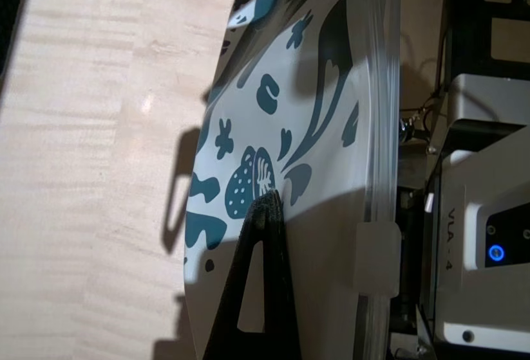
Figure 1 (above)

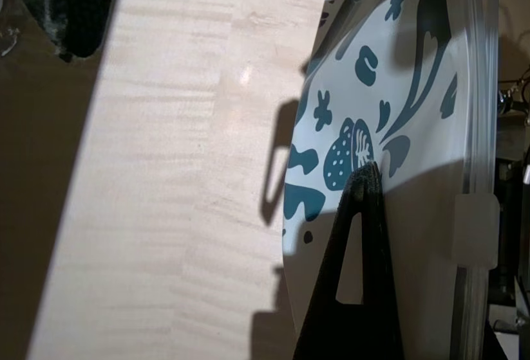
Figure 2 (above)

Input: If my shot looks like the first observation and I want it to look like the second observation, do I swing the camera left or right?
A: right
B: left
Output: B
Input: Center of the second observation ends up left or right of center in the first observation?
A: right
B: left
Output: B
